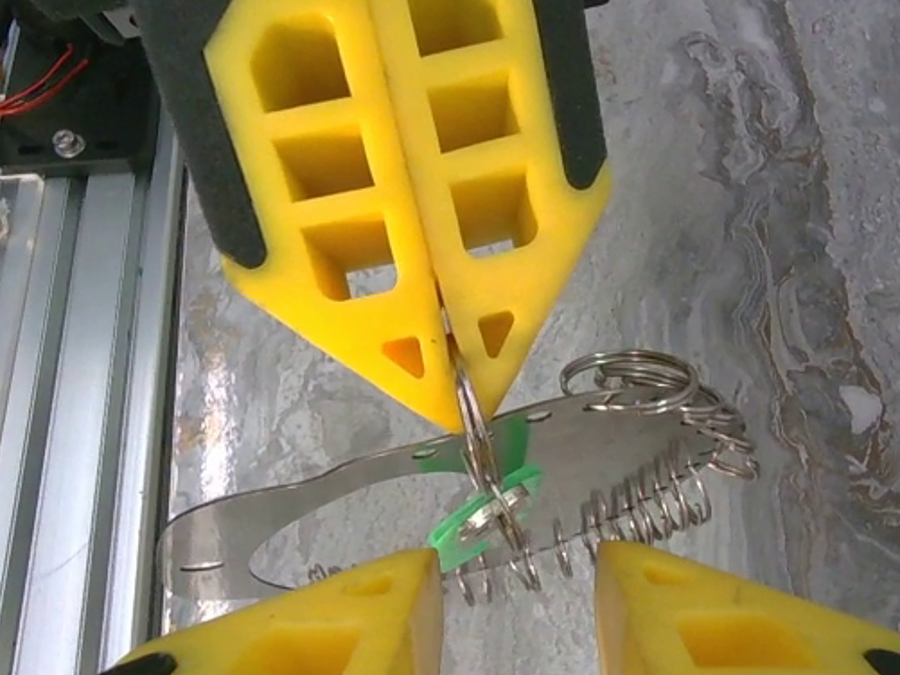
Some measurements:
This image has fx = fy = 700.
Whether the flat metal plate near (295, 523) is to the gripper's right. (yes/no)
no
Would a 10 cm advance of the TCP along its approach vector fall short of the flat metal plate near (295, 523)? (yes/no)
yes
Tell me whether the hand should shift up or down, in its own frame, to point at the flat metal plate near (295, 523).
down
